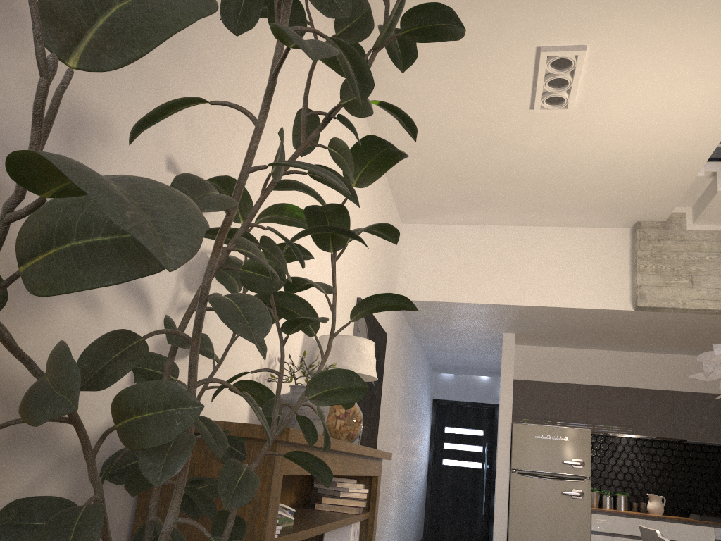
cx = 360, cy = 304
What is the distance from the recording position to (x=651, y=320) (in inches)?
238

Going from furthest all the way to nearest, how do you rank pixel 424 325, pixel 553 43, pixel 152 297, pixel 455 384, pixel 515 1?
1. pixel 455 384
2. pixel 424 325
3. pixel 553 43
4. pixel 515 1
5. pixel 152 297

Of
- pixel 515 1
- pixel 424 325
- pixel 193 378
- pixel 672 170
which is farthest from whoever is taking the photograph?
pixel 424 325

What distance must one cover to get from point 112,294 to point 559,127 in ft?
12.0

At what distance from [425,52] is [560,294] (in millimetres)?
3019

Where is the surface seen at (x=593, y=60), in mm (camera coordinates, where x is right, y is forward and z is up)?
(1389, 3709, 1454)

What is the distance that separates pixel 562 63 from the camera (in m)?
3.73

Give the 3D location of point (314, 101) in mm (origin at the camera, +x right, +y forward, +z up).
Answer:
(-248, 3349, 1090)

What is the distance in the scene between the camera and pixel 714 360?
3.21 meters

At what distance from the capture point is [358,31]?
148 cm

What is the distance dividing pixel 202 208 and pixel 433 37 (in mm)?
902

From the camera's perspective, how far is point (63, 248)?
67cm

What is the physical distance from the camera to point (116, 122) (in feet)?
5.46

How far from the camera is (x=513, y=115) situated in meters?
4.35

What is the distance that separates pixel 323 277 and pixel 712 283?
12.6 feet

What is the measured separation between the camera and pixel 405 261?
6.37m

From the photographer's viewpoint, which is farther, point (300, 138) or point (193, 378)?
point (300, 138)

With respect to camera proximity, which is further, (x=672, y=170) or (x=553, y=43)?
(x=672, y=170)

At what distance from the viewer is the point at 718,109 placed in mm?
4051

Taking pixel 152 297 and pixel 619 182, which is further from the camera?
pixel 619 182

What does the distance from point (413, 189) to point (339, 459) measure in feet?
11.8

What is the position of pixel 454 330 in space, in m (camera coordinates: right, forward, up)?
(1.11, 7.34, -0.30)

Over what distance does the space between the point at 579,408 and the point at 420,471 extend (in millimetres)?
2995
